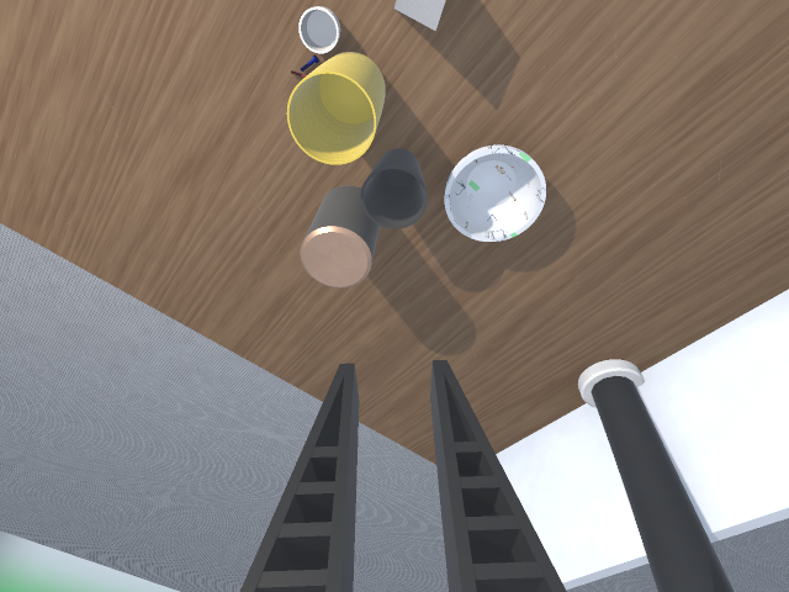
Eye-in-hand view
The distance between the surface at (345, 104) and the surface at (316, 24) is 7.5 centimetres.
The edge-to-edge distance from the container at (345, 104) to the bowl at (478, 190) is 9.3 centimetres.
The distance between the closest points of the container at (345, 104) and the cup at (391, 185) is 2.6 centimetres.
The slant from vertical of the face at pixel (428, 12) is 37 deg.
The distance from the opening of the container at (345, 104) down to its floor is 11.0 centimetres.
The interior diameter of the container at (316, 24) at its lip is 3.3 centimetres.
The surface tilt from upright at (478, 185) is 90 deg.
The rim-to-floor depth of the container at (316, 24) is 1.8 centimetres.
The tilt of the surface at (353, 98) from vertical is 90 deg.
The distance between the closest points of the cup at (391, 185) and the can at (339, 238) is 1.0 centimetres.
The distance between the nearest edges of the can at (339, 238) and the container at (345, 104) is 6.5 centimetres.
